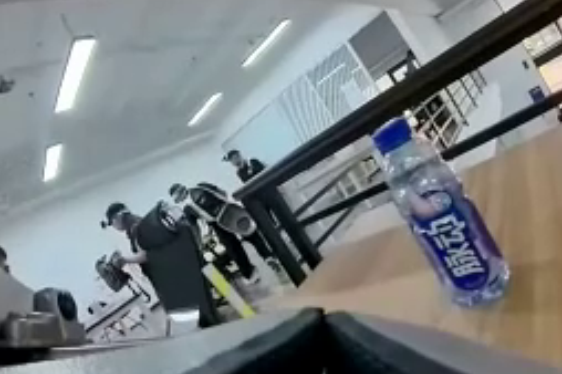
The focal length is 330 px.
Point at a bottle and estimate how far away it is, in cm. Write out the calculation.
Location: (430, 195)
Edge pixels: (410, 230), (465, 197)
Size in pixels = sqrt((465 - 410)**2 + (230 - 197)**2) = 64 px
True size ~ 6.2 cm
Distance = focal length * true size / size in pixels = 330 * 6.2 / 64 = 32.0 cm
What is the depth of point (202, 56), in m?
5.04
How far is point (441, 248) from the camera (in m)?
0.31
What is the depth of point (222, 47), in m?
5.16
